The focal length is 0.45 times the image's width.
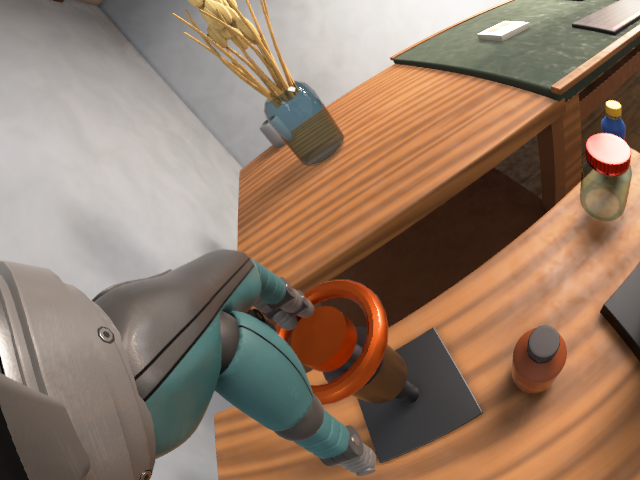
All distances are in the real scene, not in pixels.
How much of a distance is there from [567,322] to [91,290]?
1226 millimetres

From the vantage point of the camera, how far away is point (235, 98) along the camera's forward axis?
9.518 ft

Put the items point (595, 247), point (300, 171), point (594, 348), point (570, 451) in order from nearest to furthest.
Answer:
point (570, 451)
point (594, 348)
point (595, 247)
point (300, 171)

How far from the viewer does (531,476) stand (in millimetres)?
199

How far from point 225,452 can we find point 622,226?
84.8cm

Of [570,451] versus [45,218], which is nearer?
[570,451]

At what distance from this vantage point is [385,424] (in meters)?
0.36

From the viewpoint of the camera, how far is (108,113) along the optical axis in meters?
1.35

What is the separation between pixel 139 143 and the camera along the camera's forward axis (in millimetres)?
1543

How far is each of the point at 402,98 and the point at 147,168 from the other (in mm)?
1453

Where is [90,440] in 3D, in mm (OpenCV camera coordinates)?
(-34, 30, 26)

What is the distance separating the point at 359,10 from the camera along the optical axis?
2561 mm

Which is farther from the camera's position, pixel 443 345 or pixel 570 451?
pixel 443 345

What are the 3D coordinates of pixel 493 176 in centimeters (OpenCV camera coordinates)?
(76.6, -28.0, 110.2)

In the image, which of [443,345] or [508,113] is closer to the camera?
[443,345]

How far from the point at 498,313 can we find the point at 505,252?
4.43 inches

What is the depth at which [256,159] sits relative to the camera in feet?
4.86

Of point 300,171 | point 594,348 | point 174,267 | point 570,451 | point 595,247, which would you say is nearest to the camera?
point 570,451

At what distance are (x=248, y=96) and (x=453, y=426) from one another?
11.036 feet

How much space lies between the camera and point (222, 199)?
2.30 metres

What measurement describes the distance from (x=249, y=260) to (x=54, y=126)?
1.51m

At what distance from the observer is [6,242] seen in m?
0.51

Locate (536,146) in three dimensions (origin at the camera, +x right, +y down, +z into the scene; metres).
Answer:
(1.305, -0.563, 1.344)
